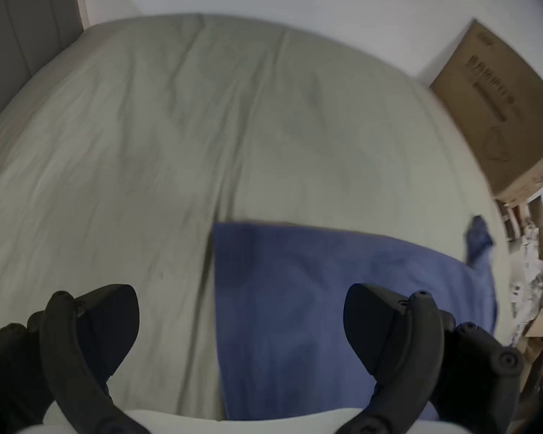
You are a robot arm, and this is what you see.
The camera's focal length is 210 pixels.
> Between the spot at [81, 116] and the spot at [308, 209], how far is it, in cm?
33.5 cm
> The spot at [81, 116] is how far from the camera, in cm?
18.2 cm
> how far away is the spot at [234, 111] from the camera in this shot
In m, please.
0.246 m
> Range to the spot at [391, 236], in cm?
23.5 cm
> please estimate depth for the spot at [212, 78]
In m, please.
0.267 m
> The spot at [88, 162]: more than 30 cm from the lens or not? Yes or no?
No
